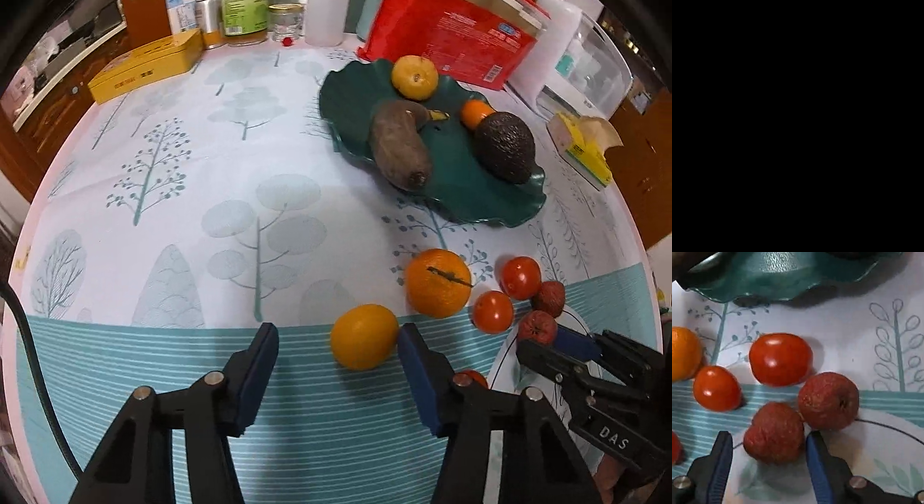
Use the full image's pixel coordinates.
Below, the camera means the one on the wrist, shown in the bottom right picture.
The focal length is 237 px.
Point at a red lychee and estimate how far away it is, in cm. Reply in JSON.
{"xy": [773, 432], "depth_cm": 10.9}
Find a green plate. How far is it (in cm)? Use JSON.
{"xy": [779, 264], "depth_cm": 18.4}
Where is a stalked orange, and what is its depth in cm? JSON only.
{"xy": [675, 353], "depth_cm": 14.5}
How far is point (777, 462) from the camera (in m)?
0.11
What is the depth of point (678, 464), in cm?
14.3
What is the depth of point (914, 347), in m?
0.13
